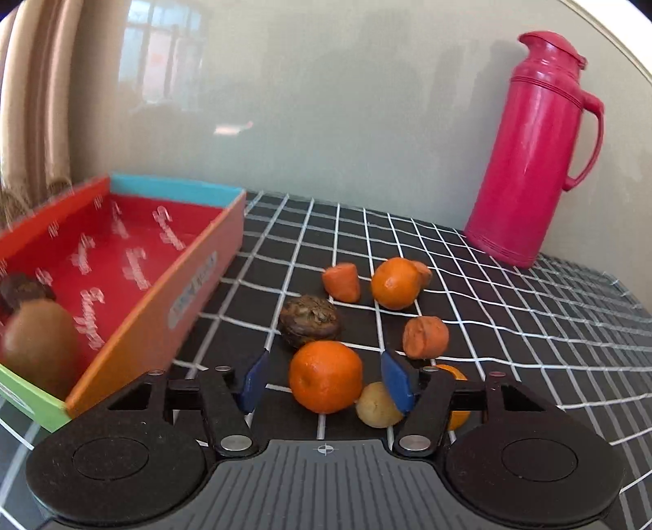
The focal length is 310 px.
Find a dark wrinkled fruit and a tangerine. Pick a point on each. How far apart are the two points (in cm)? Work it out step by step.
Dark wrinkled fruit: at (306, 319), depth ≈ 18.0 cm
Tangerine: at (324, 378), depth ≈ 13.5 cm
Gap in the image plane ≈ 2.4 cm
Depth gap = 18.0 − 13.5 = 4.5 cm
Total distance = √(gap in the image plane² + depth gap²) = √(2.4² + 4.5²) = 5.1 cm
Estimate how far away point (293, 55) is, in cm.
35.6
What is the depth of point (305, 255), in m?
0.289
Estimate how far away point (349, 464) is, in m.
0.054
